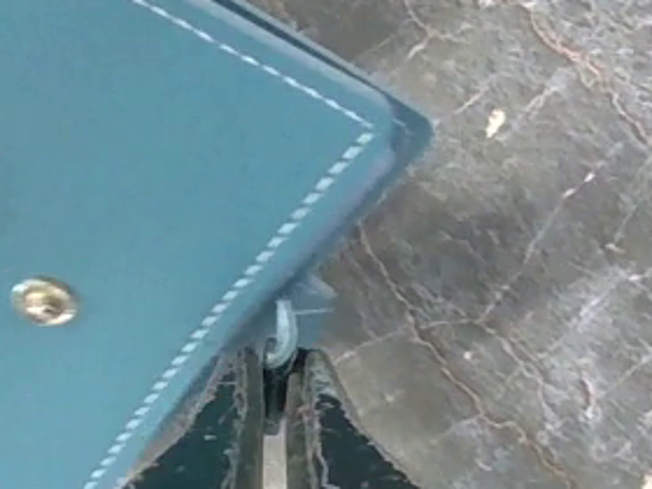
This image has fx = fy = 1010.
Is the spot at column 19, row 357 nearer to the point the photo was taken from than the spot at column 327, row 422? Return a boolean. -> false
How far is the spot at column 627, row 68 from me, looking through this camera? A rough figure will do. Reply in plain English. -> 190 millimeters or so.
When you look at this photo, can you tell me which of the two, the spot at column 287, row 78 or the spot at column 385, row 424, is positioned farther away from the camera that took it? Reply in plain English. -> The spot at column 385, row 424 is further.
How far apart are the spot at column 47, row 366 and the spot at column 627, row 68 in real space, point to point? A rough figure will do. Reply in plain English. -> Straight line: 118 millimeters.
What's the distance from my viewpoint to the spot at column 594, row 476? A rough figure will do. Reply in plain English. -> Depth: 187 millimeters.
Find the distance between the spot at column 47, row 366 and the camera. A rough figure will do. Reply in plain English. -> Around 145 millimeters.
In three-dimensional space, how far apart are the spot at column 327, row 422 and the spot at column 287, row 78? A rough figure will do. Reply in plain English. -> Just about 43 millimeters.
